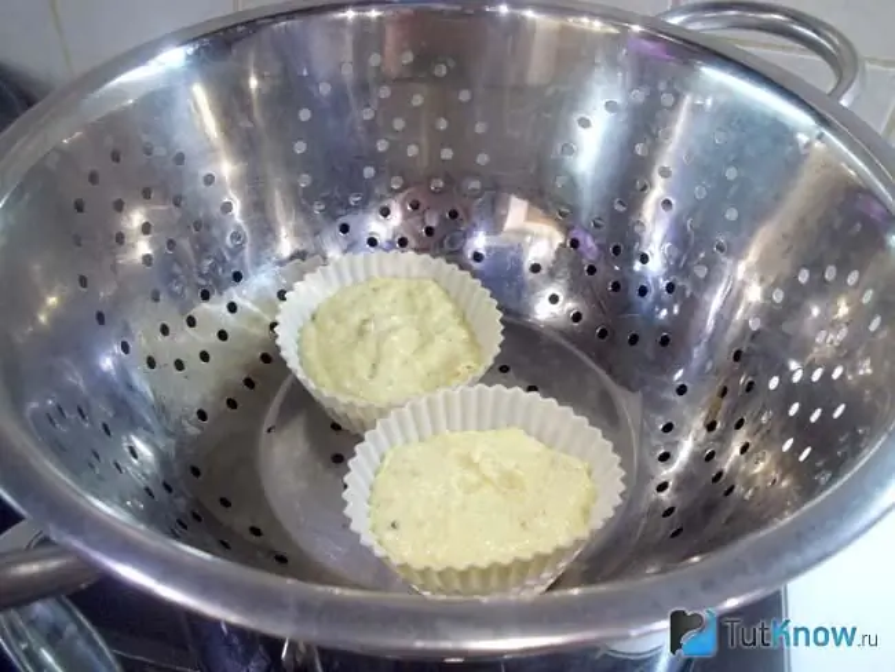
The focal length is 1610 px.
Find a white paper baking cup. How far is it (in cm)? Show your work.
Location: (481, 419)
Endpoints: (346, 479), (621, 479)
Size in the image = 621 - 346 = 275 px
Physical size ≈ 7.2 cm
Depth = focal length * physical size / size in the image = 1610 * 7.2 / 275 = 42.2 cm
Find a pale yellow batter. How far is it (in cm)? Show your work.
Location: (478, 500)
Endpoints: (371, 508), (594, 489)
Size in the image = sqrt((594 - 371)^2 + (508 - 489)^2) = 224 px
Physical size ≈ 5.6 cm
Depth = focal length * physical size / size in the image = 1610 * 5.6 / 224 = 40.2 cm
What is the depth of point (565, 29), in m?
0.43
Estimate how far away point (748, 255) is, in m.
0.43
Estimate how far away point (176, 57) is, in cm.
41.9
